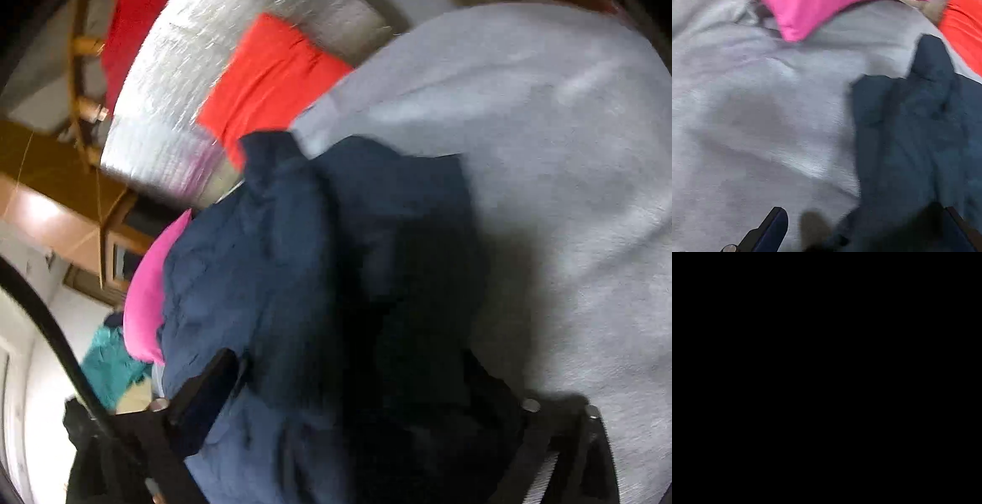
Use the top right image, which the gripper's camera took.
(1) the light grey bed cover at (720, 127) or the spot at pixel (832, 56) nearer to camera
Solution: light grey bed cover at (720, 127)
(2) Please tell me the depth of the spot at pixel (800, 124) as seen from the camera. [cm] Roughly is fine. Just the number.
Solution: 16
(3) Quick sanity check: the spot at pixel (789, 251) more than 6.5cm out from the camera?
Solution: Yes
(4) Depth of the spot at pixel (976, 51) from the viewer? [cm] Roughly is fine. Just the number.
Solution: 46
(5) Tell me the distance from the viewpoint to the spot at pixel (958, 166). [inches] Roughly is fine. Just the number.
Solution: 5
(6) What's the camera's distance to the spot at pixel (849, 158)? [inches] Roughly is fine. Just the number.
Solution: 6
